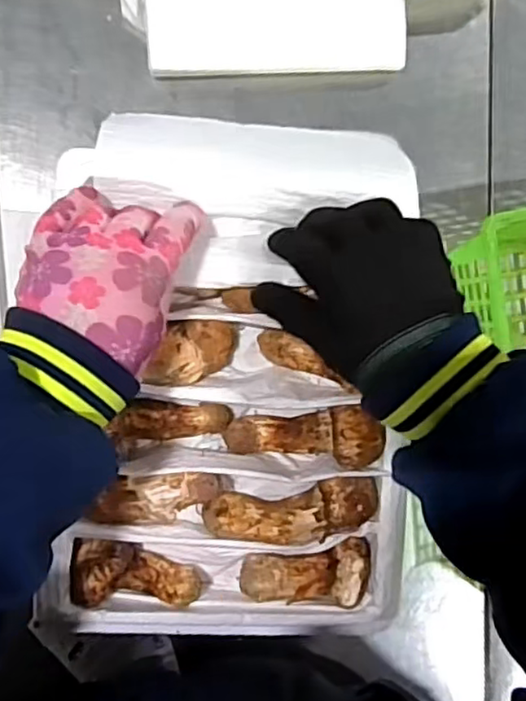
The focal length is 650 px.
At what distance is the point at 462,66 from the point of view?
55.3 cm

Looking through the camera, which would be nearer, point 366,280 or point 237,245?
point 366,280

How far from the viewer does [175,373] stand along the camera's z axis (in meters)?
0.39

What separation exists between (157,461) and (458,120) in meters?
0.38

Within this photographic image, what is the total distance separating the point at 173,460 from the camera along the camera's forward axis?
0.40 meters

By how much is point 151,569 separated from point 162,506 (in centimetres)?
4.5

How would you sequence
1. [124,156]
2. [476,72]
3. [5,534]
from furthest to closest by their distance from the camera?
[476,72] > [124,156] > [5,534]

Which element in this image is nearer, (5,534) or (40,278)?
(5,534)

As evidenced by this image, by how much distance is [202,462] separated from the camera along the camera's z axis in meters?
0.40

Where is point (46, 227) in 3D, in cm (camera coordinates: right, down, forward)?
(-11.7, -6.6, 34.3)

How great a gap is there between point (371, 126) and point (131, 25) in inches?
8.11

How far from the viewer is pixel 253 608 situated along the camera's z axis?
1.347 feet

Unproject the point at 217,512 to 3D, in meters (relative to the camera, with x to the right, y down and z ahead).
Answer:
(-0.028, 0.100, 0.399)

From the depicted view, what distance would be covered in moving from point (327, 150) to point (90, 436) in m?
0.26

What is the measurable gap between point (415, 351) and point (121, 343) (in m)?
0.15

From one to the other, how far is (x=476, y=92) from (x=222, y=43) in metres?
0.22

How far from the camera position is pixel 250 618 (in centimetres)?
41.0

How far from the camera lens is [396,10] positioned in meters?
0.52

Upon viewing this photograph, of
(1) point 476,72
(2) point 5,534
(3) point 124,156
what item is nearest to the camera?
(2) point 5,534

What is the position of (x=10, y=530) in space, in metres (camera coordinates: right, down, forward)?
(-0.110, 0.078, 0.278)

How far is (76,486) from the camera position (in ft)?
1.01

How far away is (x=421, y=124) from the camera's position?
0.55 meters

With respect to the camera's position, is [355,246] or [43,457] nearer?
[43,457]
